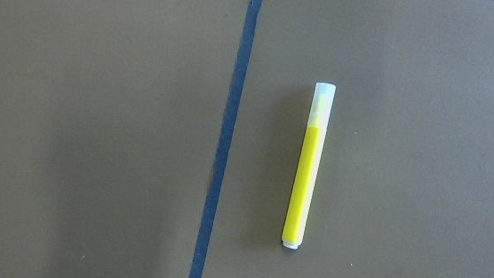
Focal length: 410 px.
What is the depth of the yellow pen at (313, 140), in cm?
32.1
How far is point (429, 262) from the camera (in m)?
0.331
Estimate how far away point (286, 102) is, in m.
0.334
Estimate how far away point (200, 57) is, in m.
0.336
